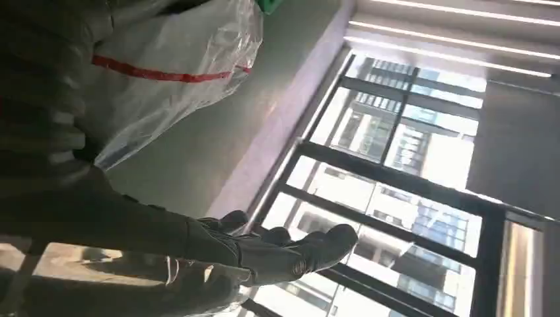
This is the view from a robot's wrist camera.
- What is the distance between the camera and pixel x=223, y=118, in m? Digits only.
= 0.68
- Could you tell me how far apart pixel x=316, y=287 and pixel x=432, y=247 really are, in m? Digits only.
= 1.08
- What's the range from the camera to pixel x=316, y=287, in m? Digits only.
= 2.54
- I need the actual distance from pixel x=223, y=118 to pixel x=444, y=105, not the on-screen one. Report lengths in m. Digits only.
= 3.27
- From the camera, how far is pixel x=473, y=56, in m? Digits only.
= 3.00
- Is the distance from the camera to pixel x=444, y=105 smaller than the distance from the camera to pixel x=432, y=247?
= Nope.
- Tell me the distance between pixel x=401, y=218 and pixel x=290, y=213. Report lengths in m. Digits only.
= 1.05
